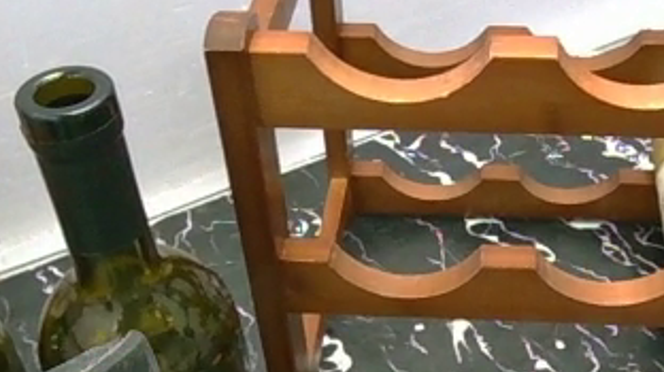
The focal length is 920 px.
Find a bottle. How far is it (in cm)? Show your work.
Pixel: (141, 288)
Endpoints: (39, 337), (227, 293)
Apparent span = √((227 - 39)² + (337 - 293)²) = 193 px
Real span ≈ 6.8 cm
Depth = focal length × real span / apparent span = 920 × 6.8 / 193 = 32.4 cm
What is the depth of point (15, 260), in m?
0.644
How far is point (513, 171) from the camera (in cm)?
64.8
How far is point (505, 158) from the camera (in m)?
0.729
